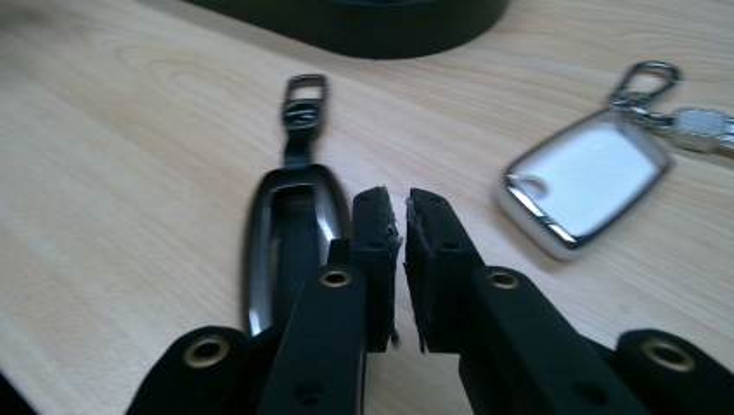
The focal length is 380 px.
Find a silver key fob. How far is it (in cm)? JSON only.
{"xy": [577, 182], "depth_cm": 13.9}
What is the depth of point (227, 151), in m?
0.175
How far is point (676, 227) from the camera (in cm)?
14.1
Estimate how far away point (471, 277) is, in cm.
7.4
